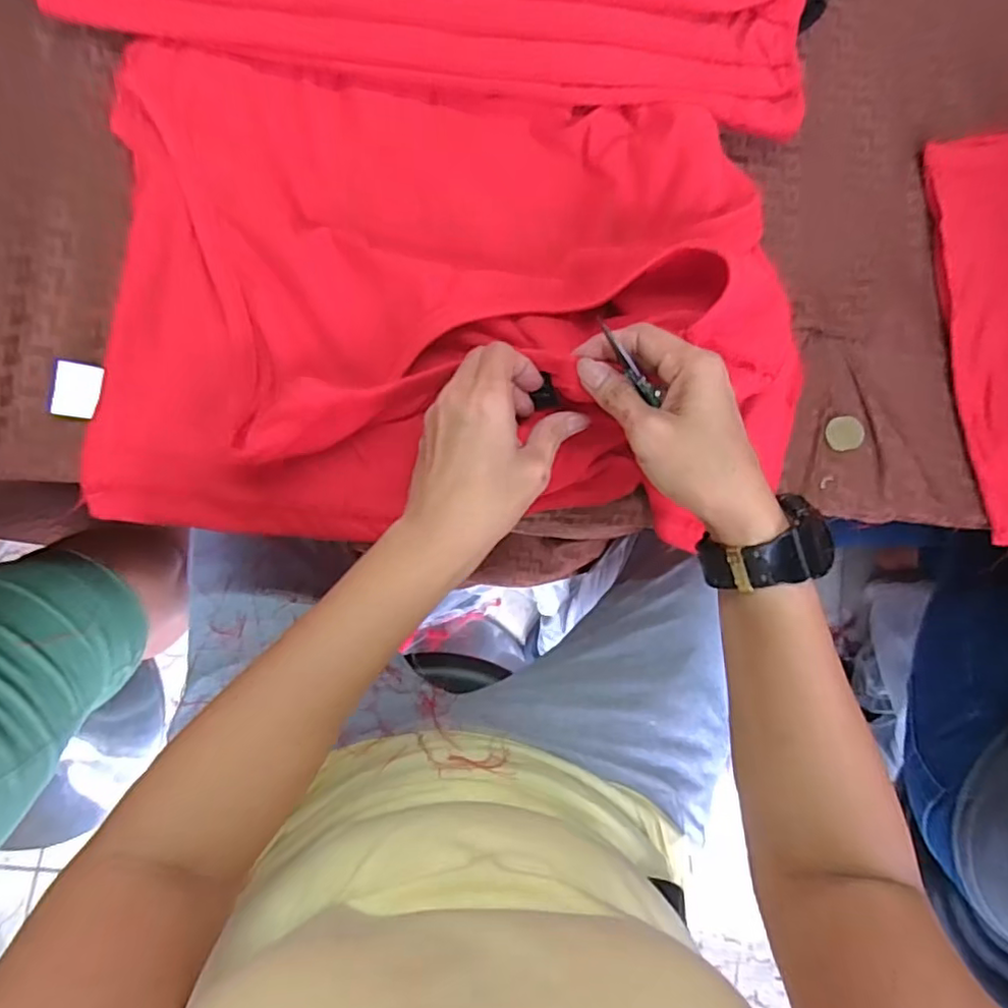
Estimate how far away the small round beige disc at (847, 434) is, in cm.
47.6
